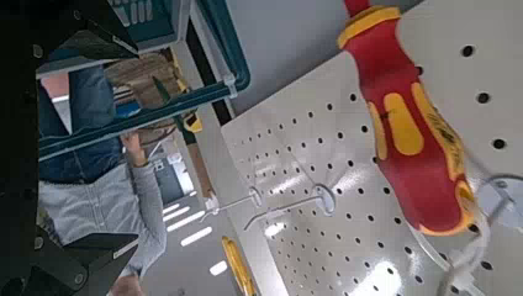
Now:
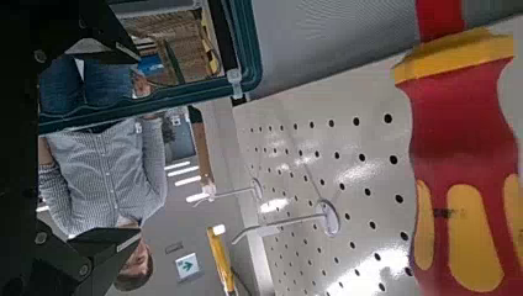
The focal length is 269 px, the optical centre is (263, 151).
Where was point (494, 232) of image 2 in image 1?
[413, 116]
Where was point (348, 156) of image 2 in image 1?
[329, 137]
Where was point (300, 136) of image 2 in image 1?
[286, 134]
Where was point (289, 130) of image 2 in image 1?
[276, 131]
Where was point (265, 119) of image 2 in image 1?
[253, 128]
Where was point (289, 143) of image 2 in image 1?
[278, 144]
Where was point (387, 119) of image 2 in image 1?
[353, 97]
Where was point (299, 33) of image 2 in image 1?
[270, 50]
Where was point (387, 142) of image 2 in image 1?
[357, 116]
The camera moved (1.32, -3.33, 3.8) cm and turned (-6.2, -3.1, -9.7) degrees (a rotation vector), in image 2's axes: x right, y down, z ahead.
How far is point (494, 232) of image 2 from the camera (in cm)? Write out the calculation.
Same point in image 1: (413, 116)
Lens distortion: small
Corrected for the turn = (413, 116) rotated by (6.2, 3.1, 9.7) degrees = (442, 113)
Shift in y = 113 - 232 = -119 px
Pixels from centre = 113 - 151 = -38 px
Depth = (focal length × move down - pixels from centre × move ahead) / shift = (269 × (-3.33) - (-38) × 3.8) / (-119) = (-895.77 - (-144.4)) / (-119) = -751.37 / (-119) = 6.3 cm
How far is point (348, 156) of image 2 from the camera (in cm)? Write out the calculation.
Same point in image 1: (329, 137)
Lens distortion: small
Corrected for the turn = (329, 137) rotated by (6.2, 3.1, 9.7) degrees = (349, 120)
Shift in y = 120 - 156 = -36 px
Pixels from centre = 120 - 151 = -31 px
Depth = (focal length × move down - pixels from centre × move ahead) / shift = (269 × (-3.33) - (-31) × 3.8) / (-36) = (-895.77 - (-117.8)) / (-36) = -777.97 / (-36) = 21.6 cm
